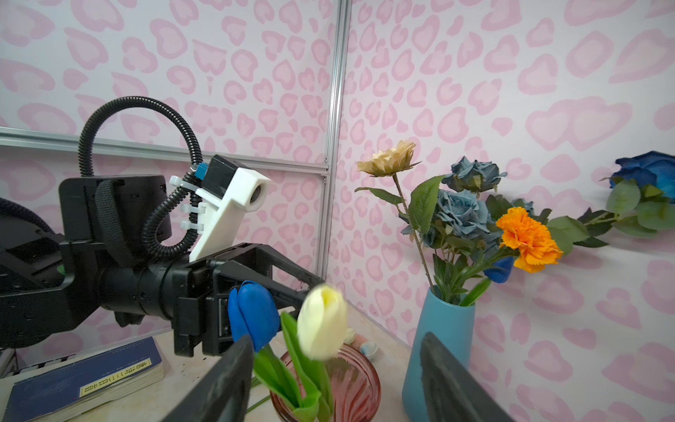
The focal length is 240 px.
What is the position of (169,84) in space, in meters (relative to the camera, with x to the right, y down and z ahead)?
(-0.389, -0.280, 0.550)

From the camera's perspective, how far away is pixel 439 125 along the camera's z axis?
554 millimetres

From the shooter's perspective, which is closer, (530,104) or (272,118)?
(530,104)

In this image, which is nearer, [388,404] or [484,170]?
[484,170]

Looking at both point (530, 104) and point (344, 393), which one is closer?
point (344, 393)

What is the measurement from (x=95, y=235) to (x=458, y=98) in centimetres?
62.7

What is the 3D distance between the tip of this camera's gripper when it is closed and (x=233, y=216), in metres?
0.155

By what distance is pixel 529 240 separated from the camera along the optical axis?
26.0cm

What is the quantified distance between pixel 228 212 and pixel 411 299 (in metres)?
0.546

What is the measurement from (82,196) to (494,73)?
2.098 feet

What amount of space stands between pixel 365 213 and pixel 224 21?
0.604 meters

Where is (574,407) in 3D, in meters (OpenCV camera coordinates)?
(0.386, 0.294, 0.380)

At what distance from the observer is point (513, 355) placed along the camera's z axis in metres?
0.443

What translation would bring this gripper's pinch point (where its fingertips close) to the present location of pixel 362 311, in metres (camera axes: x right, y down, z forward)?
(0.087, 0.243, 0.652)

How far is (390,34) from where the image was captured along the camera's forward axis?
65.7 centimetres

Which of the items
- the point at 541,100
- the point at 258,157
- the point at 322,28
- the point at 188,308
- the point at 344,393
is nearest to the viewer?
the point at 188,308

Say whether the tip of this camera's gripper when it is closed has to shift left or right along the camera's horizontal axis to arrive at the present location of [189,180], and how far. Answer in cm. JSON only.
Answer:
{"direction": "left", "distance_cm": 12.9}

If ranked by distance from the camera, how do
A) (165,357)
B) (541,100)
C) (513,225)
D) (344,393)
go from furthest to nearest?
1. (165,357)
2. (541,100)
3. (513,225)
4. (344,393)

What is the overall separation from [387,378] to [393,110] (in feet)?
2.003

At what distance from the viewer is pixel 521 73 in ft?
1.426

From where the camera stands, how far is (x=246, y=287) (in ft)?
0.535

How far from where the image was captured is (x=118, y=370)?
42.4 cm

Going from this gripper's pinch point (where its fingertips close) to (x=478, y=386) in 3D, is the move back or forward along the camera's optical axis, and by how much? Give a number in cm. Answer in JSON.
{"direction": "back", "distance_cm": 2.7}

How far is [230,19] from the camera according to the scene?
1.969ft

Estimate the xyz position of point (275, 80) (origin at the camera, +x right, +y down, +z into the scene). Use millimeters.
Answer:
(-178, -361, 691)

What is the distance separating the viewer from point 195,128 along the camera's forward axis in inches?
23.46

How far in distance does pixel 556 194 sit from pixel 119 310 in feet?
1.993
